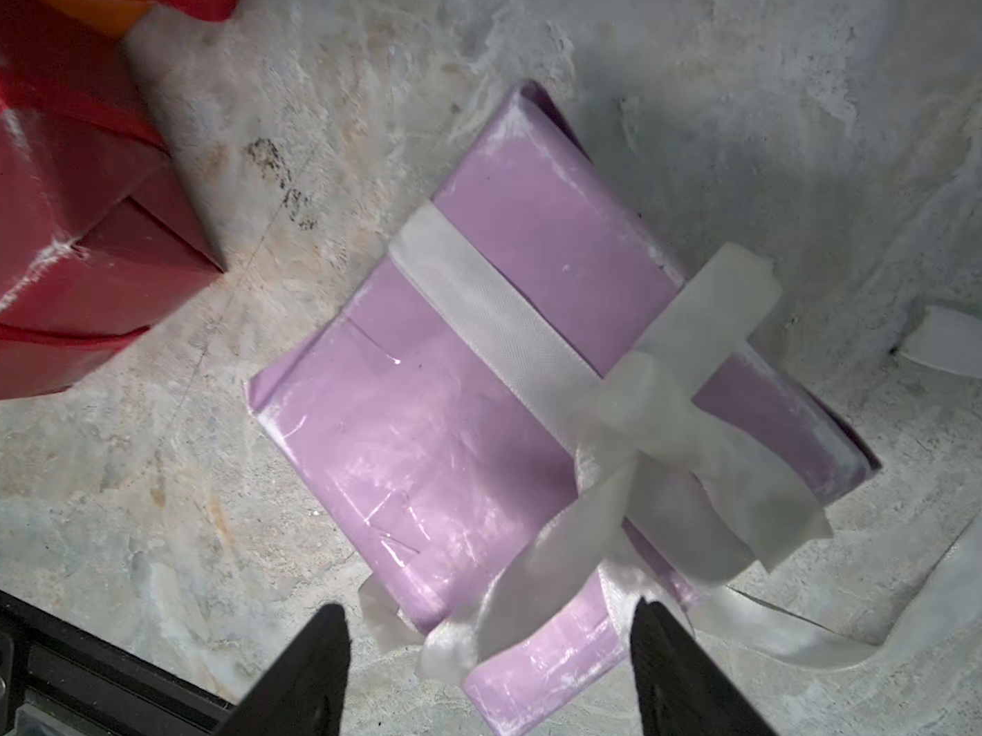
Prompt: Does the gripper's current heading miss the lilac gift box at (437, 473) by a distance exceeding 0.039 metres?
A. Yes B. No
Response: B

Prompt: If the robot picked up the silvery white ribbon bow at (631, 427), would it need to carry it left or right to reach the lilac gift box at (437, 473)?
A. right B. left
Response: B

